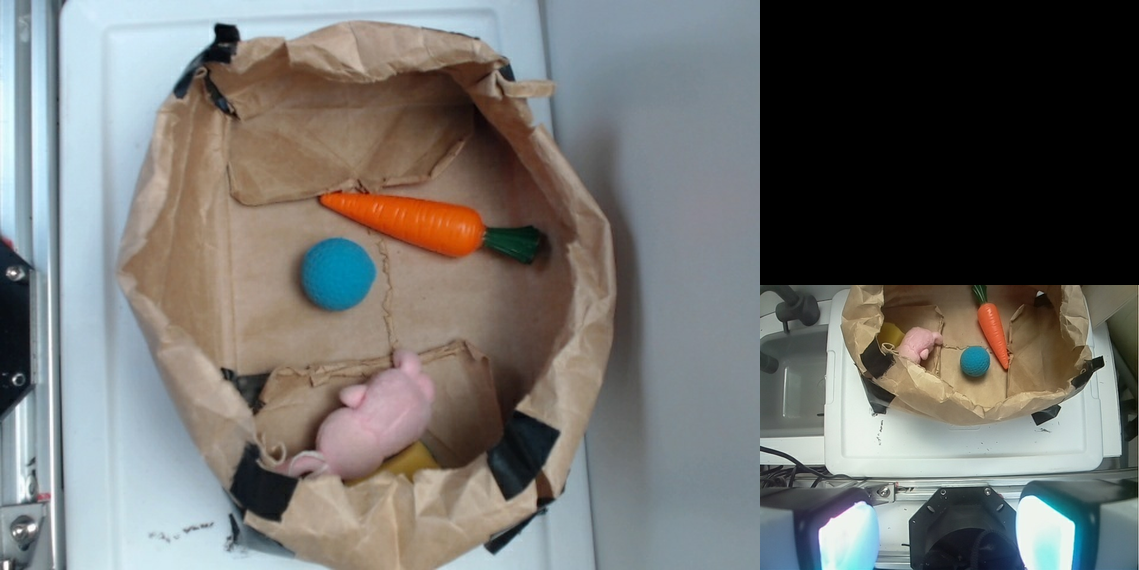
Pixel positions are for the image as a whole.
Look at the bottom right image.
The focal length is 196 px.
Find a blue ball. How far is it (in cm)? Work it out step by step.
Location: (974, 360)
Opposite edges: (959, 361), (989, 361)
Apparent size = 989 - 959 = 30 px
True size ~ 4.1 cm
Depth = focal length * true size / apparent size = 196 * 4.1 / 30 = 26.8 cm
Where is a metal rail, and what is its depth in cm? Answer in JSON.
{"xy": [1008, 486], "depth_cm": 27.7}
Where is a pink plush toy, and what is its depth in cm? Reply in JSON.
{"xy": [918, 342], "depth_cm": 25.1}
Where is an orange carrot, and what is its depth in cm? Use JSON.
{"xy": [992, 324], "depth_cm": 26.8}
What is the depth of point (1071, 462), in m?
0.276
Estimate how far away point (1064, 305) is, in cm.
19.2
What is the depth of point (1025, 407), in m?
0.163
